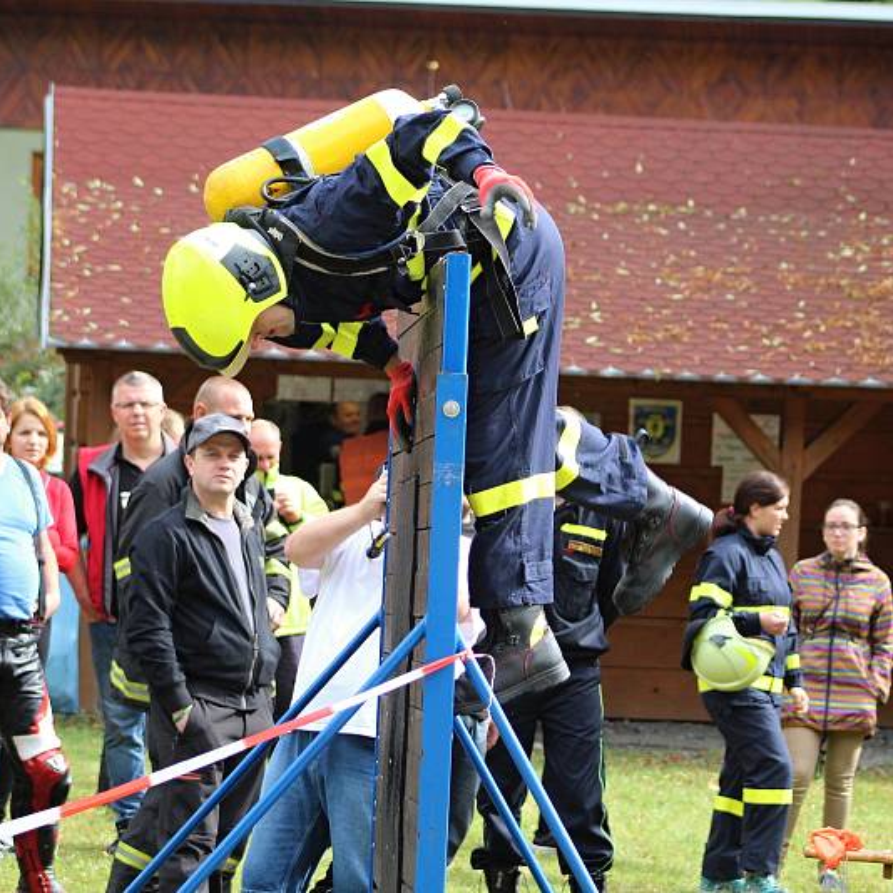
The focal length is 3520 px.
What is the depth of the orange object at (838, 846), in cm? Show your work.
Opposite edges: (807, 846), (863, 846)
Real span ≈ 20.7 cm
Span in the image = 863 − 807 = 56 px
Distance = focal length × real span ÷ span in the image = 3520 × 20.7 ÷ 56 = 1301.1 cm
